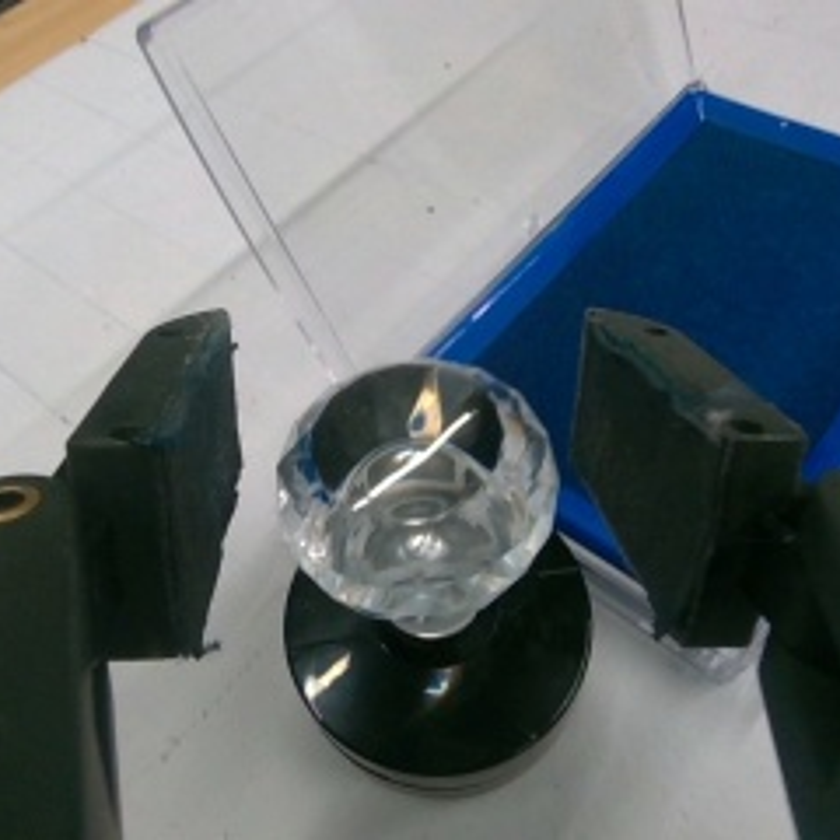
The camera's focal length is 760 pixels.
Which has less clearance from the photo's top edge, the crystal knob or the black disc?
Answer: The crystal knob
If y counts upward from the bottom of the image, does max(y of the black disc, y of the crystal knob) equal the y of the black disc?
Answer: No
